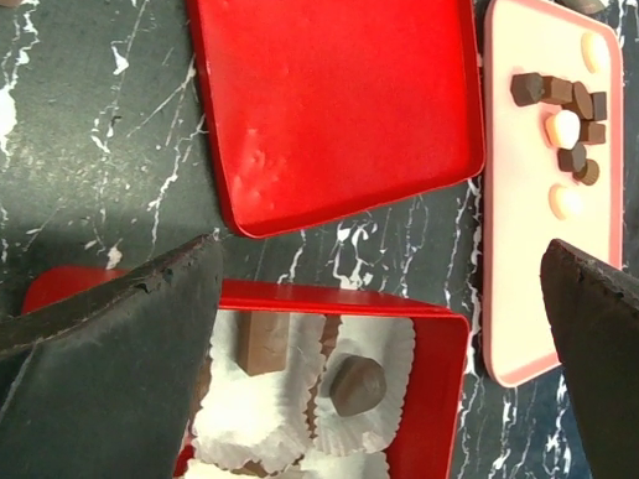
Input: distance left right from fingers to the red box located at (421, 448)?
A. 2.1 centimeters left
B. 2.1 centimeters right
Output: B
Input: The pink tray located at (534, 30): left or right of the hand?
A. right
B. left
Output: A
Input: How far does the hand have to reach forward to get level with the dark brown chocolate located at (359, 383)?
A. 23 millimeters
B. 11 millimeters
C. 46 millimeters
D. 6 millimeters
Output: A
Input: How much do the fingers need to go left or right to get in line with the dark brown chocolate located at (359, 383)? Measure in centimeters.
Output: 1.3 centimeters left
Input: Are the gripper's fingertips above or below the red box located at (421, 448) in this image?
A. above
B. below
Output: A
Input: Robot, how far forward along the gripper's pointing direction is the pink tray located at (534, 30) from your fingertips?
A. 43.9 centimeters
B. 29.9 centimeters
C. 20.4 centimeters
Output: B
